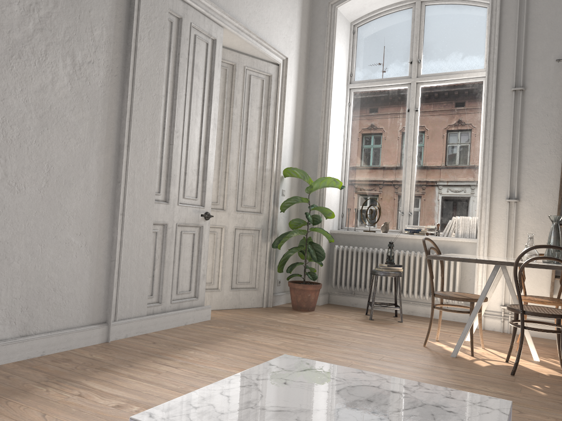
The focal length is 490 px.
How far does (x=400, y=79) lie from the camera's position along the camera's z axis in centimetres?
615

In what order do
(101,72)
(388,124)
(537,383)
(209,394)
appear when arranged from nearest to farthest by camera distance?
(209,394), (537,383), (101,72), (388,124)

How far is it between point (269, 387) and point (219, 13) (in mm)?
3918

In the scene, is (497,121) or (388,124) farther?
(388,124)

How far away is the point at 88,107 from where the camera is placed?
11.0ft

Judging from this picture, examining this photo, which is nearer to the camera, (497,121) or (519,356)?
(519,356)

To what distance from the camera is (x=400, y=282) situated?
5633 millimetres

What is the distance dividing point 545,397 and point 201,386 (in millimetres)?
2054

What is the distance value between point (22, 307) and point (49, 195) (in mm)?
713

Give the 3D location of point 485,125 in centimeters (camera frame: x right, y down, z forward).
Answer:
(218, -95, 519)

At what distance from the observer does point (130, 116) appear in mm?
3691

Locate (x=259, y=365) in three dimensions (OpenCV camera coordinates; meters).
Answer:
(-0.08, 0.56, 1.81)

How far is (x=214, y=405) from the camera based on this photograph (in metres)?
1.38

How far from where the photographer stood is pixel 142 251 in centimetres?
387

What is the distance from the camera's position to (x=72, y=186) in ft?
10.8

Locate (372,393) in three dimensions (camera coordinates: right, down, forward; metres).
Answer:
(0.30, 0.58, 1.58)

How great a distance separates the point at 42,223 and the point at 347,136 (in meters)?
4.29

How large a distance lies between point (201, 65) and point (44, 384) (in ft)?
9.84

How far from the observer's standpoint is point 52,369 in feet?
9.33

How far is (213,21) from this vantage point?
4.60 metres

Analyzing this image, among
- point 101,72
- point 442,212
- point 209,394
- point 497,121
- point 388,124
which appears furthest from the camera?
point 388,124

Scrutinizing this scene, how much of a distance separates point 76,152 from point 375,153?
4.00 meters

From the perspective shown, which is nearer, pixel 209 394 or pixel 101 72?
pixel 209 394
